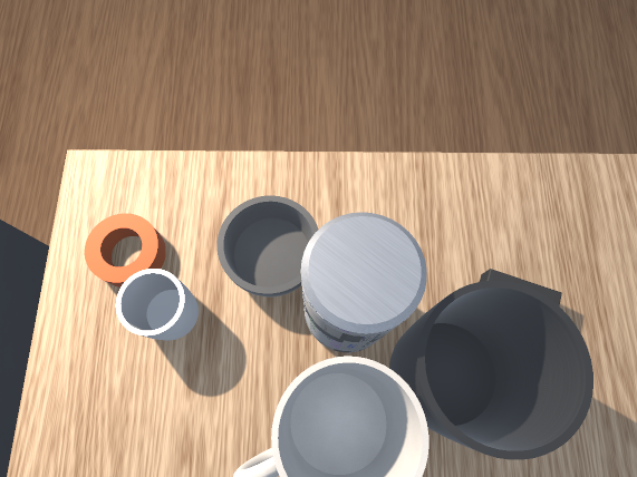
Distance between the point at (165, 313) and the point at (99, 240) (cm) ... 7.7
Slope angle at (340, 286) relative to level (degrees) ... 0
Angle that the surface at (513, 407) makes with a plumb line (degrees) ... 3
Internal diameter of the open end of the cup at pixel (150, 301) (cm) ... 4.0
